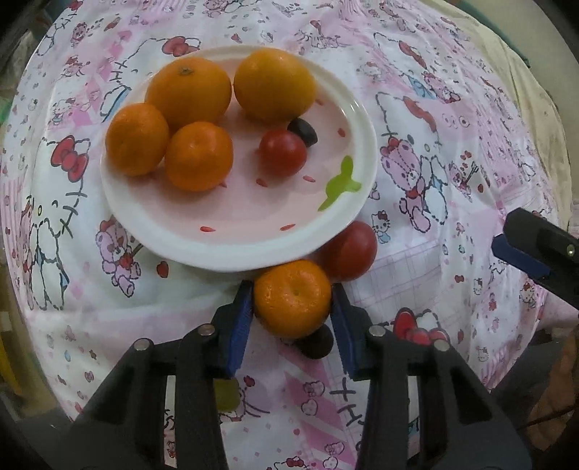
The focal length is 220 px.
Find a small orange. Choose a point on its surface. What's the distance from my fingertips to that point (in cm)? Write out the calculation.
Where the fingertips would meet: at (290, 290), depth ≈ 13.1 cm
Small orange: at (292, 298), depth ≈ 10.2 cm
Ahead = object depth − fingertip depth = 10.2 − 13.1 = -2.9 cm
Right of the fingertips ≈ 0.1 cm
Down from the fingertips ≈ -0.3 cm
Distance = √(ahead² + right² + down²) = √((-2.9)² + 0.1² + (-0.3)²) = 2.9 cm
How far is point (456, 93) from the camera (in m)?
0.205
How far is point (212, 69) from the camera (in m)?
0.110
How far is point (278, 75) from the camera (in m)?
0.120
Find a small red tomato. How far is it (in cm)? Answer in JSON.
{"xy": [283, 153], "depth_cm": 13.4}
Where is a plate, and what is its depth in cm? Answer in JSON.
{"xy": [232, 246], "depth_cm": 11.8}
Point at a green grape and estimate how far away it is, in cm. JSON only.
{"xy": [226, 394], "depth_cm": 9.6}
